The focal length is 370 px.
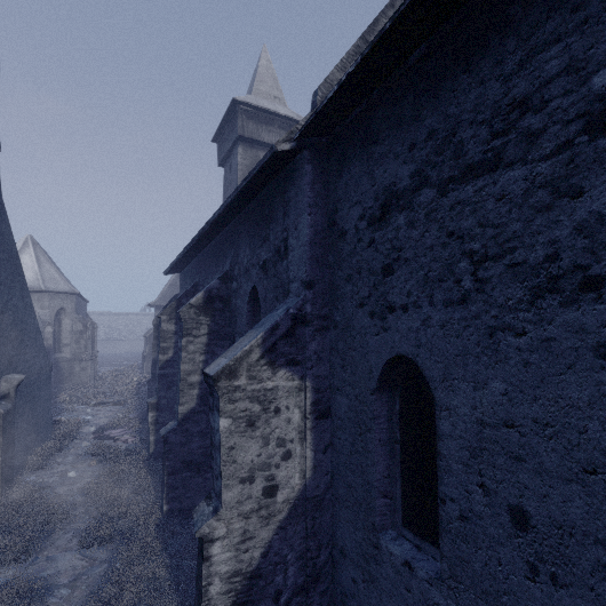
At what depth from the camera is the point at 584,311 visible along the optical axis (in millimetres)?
2246

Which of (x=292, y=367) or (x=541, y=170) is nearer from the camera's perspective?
(x=541, y=170)

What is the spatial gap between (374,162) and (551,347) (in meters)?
2.92

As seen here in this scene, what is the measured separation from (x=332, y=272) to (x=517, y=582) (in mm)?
3872

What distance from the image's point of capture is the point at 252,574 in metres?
4.65

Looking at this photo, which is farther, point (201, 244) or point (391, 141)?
point (201, 244)

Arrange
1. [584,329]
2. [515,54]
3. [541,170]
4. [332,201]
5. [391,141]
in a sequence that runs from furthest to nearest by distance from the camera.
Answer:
[332,201] → [391,141] → [515,54] → [541,170] → [584,329]

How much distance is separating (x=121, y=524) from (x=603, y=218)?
1008 cm

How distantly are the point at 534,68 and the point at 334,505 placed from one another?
17.5 ft

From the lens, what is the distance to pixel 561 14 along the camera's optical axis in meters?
2.45

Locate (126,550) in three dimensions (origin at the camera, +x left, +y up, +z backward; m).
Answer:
(3.33, -4.72, -7.07)

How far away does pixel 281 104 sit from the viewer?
20213mm

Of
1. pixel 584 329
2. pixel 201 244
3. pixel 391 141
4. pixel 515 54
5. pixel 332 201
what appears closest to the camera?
pixel 584 329

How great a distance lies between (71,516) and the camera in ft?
29.9

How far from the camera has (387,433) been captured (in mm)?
4315

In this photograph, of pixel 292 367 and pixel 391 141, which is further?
pixel 292 367

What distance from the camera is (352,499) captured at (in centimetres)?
463

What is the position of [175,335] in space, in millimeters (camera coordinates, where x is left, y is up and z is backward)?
(4244, -1111, -12646)

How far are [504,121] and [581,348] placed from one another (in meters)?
1.83

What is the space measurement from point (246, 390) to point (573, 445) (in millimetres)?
3581

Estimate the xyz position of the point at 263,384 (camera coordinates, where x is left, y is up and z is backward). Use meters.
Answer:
(0.51, -1.10, -4.91)

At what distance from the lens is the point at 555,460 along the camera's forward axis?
238cm

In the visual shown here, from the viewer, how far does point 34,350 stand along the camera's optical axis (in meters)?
13.6
